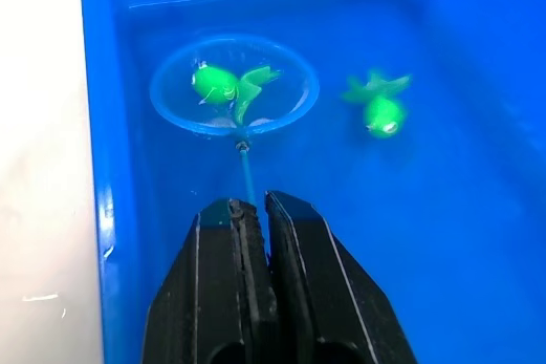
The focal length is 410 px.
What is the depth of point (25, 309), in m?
0.161
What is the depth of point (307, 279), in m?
0.063
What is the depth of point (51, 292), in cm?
16.5
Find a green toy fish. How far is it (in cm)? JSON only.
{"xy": [386, 113], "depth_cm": 18.4}
